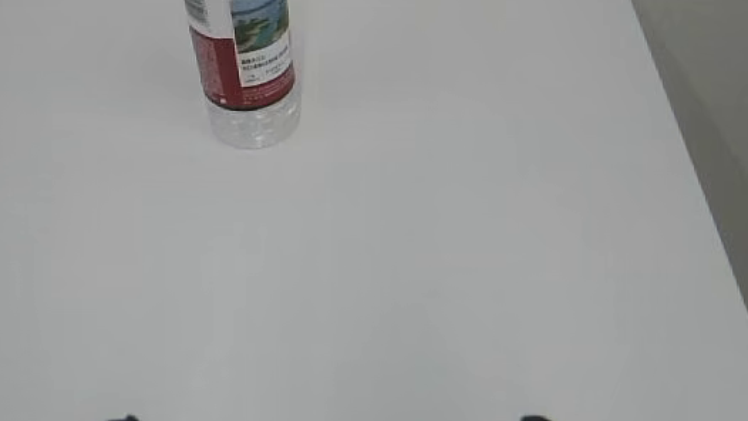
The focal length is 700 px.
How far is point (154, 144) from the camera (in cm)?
48.9
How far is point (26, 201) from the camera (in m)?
0.458
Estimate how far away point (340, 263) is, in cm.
42.0
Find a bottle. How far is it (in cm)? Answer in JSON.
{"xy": [236, 16], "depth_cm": 40.5}
